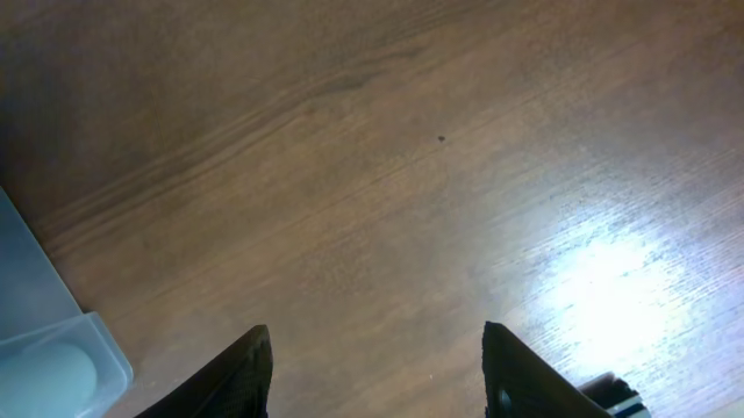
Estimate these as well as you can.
For the fingertips to be even with the container at column 34, row 337, the arm must advance 17.2 cm.
With the gripper as reference, the container at column 34, row 337 sits to the left.
